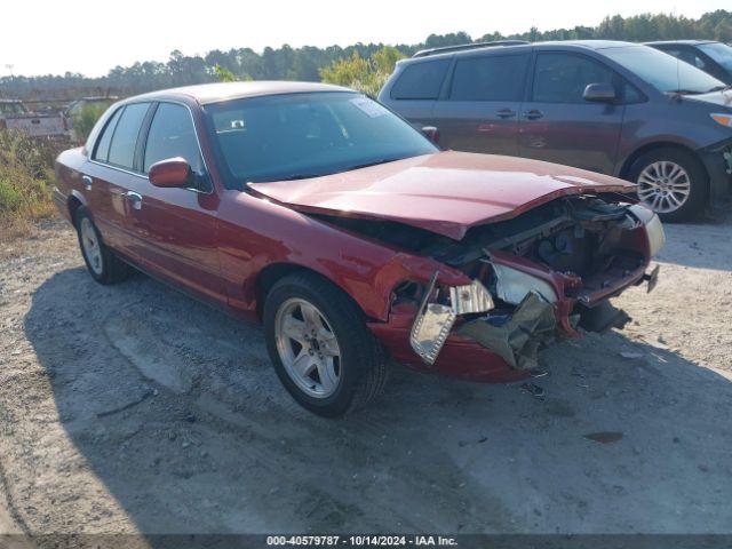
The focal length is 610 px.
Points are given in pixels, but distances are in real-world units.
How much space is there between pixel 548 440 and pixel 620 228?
1234 millimetres

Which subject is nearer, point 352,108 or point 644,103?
point 352,108

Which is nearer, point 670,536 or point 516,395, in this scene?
point 670,536

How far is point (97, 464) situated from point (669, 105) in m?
5.87

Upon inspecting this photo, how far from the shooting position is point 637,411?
3189mm

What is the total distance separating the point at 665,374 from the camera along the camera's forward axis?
351cm

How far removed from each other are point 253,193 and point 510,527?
7.01ft

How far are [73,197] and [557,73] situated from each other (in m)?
5.14

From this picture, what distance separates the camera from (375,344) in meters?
2.93

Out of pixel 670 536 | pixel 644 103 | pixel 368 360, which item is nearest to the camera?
pixel 670 536

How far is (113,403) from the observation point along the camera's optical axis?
3641 mm

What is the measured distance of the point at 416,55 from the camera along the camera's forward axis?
27.1 ft

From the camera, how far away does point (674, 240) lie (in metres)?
5.78

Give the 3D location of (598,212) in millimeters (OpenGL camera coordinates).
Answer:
(1260, 337, -3322)

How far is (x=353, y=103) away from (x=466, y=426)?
2.51 m

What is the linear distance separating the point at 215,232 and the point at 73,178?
2683 millimetres

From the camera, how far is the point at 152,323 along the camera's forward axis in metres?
4.73

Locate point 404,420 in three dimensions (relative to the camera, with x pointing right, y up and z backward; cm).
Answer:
(20, -78, -326)

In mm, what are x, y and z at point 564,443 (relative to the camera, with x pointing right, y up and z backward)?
(962, -818, -2977)

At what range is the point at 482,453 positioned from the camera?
2949 millimetres

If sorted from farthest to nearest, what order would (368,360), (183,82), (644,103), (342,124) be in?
(183,82) > (644,103) > (342,124) > (368,360)

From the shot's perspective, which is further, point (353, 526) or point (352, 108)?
point (352, 108)

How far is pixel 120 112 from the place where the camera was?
513cm
